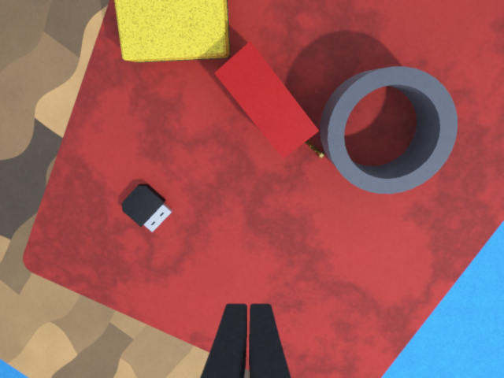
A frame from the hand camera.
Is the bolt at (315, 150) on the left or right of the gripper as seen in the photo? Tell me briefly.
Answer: Right.
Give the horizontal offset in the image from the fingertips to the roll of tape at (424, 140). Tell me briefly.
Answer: Just about 15.0 cm to the right.
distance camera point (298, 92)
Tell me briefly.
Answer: Maybe 32.7 cm.
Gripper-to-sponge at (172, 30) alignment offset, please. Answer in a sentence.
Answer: Translate 6.6 cm to the left and 12.6 cm up.
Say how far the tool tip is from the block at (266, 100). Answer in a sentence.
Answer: I estimate 19.1 cm.
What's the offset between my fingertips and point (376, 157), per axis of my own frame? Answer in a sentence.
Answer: Move 11.8 cm to the right, 1.6 cm up and 22.7 cm forward.
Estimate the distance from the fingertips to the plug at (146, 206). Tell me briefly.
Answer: roughly 25.4 cm
